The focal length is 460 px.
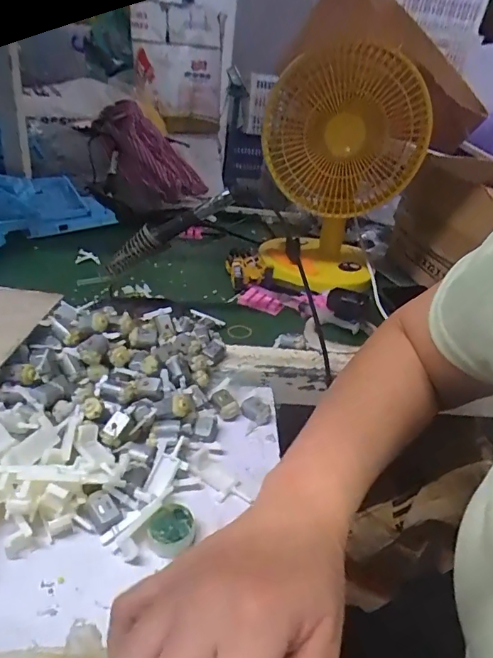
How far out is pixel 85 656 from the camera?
23.3cm

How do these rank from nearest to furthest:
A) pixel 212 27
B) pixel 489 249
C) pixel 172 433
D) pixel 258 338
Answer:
pixel 489 249 → pixel 172 433 → pixel 258 338 → pixel 212 27

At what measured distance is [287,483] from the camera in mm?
269

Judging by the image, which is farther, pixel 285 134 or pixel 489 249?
pixel 285 134

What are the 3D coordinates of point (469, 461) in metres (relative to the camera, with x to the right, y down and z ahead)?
(0.297, 0.176, 0.618)

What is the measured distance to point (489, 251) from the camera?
0.899ft

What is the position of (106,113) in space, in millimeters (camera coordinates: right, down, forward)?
(-282, -435, 937)

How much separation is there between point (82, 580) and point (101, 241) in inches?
26.21

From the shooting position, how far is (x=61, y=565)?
0.309 meters

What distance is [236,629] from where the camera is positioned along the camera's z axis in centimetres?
18.6

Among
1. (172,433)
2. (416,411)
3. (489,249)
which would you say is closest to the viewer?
(489,249)

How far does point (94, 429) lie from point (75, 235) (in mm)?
539

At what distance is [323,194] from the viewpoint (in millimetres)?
647

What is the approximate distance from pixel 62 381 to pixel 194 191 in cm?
65.9

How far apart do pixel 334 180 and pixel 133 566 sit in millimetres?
533

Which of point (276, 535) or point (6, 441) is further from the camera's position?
point (6, 441)

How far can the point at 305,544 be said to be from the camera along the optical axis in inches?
9.05

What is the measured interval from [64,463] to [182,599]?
0.174 metres

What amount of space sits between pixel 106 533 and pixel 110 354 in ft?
0.534

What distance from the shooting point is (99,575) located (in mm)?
306

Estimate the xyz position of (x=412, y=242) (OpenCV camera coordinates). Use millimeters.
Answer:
(278, -145, 778)

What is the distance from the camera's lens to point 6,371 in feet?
1.364

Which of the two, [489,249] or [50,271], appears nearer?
[489,249]
